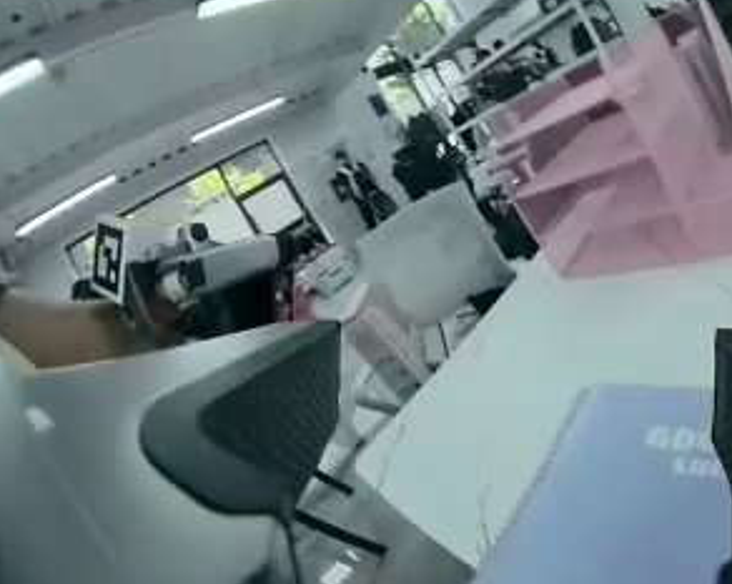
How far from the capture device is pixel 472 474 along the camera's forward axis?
0.385 metres

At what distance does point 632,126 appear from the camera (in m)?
0.297

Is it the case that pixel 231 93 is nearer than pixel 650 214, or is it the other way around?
pixel 650 214

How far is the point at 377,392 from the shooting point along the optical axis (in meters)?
1.155

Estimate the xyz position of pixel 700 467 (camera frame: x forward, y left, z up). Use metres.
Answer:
(0.211, -0.214, -0.149)

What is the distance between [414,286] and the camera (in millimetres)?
1313

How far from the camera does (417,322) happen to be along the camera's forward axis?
1.352 metres

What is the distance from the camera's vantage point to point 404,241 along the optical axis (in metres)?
1.288

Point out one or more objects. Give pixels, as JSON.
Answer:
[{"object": "notebook", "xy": [605, 547]}]

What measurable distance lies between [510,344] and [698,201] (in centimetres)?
31.2

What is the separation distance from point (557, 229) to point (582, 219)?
0.160ft

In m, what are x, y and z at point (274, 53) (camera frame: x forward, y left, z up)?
(4.043, 1.252, 2.609)

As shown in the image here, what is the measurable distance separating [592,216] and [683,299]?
155mm

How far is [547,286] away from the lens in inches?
22.16

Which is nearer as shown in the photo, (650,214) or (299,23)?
(650,214)

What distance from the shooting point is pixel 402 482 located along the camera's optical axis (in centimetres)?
44.8

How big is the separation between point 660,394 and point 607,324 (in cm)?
13.8

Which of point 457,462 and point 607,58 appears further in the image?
point 457,462
